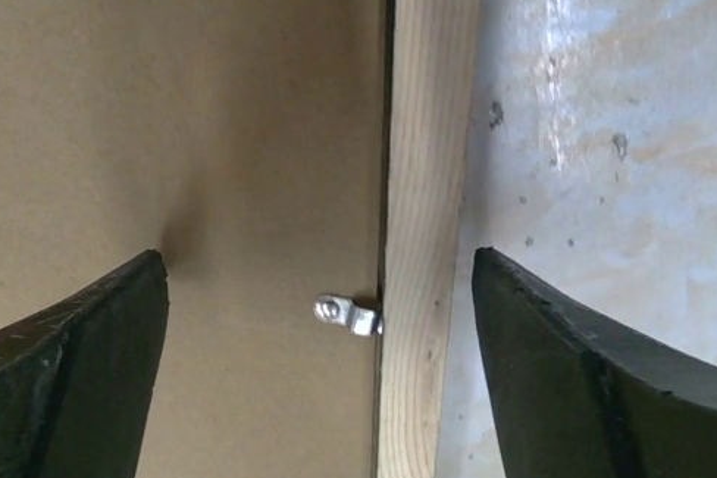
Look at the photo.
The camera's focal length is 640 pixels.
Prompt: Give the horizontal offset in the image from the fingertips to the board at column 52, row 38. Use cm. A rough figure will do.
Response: Should be 6 cm to the left.

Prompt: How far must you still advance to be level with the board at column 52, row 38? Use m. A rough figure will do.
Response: Estimated 0.03 m.

